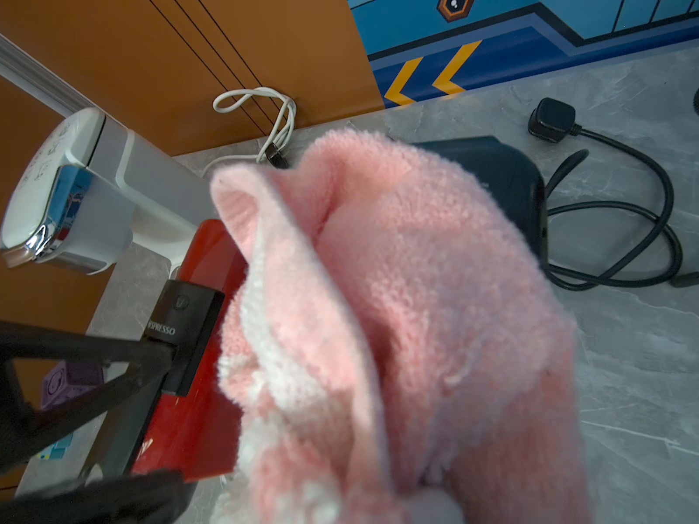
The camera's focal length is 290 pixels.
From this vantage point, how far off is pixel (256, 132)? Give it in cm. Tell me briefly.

The camera is 64.3 cm from pixel (256, 132).

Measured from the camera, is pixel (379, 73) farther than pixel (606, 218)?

Yes.

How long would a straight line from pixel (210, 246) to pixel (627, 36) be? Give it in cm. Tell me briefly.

It's about 56.6 cm.

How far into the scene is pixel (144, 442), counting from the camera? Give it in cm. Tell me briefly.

The camera is 20.9 cm from pixel (144, 442).

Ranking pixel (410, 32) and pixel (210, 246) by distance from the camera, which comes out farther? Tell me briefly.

Farther: pixel (410, 32)

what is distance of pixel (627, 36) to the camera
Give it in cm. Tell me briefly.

Roughly 36.5 cm from the viewpoint.

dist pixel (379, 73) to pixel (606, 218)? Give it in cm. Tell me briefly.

Straight line: 37.6 cm.

